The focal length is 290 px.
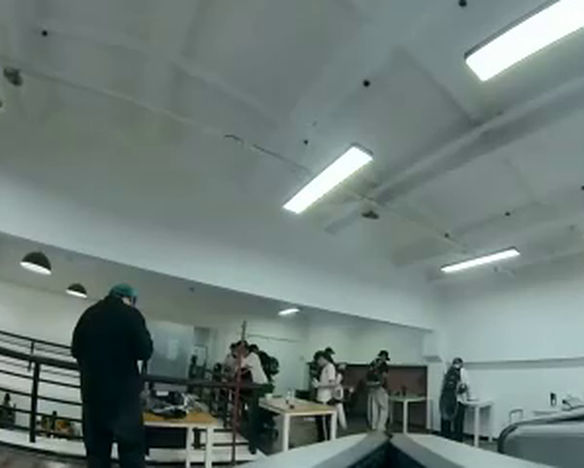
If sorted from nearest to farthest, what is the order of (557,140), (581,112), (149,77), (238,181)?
1. (581,112)
2. (557,140)
3. (149,77)
4. (238,181)

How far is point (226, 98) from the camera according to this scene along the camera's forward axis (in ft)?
10.007

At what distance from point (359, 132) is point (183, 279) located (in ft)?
8.484

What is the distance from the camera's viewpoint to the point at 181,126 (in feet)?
11.289

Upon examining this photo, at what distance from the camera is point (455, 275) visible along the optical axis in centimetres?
508.5

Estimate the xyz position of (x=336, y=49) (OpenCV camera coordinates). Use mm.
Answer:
(281, -1535, 2329)

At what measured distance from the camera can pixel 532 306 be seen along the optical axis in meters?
3.607

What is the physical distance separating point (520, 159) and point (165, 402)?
417.1 centimetres

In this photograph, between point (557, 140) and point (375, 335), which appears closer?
point (557, 140)

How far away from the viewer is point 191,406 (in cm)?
248.9

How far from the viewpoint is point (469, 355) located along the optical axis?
4339mm

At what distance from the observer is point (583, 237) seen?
9.619ft

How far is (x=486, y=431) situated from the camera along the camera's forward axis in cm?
352.8

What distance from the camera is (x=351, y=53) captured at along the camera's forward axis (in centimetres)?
231.3

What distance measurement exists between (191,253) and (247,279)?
0.769m

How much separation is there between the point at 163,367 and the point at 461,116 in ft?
29.071

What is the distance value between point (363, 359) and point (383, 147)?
474.2 cm

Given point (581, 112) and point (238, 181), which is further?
point (238, 181)

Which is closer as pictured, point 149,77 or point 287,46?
point 287,46

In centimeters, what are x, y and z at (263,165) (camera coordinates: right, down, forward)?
(-35.9, -84.0, 378.1)

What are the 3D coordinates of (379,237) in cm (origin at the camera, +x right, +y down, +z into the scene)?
(140.5, 4.0, 471.4)

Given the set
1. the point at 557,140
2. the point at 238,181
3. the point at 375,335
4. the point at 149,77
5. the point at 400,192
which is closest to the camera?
the point at 557,140

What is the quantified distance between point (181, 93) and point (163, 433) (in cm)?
369.2
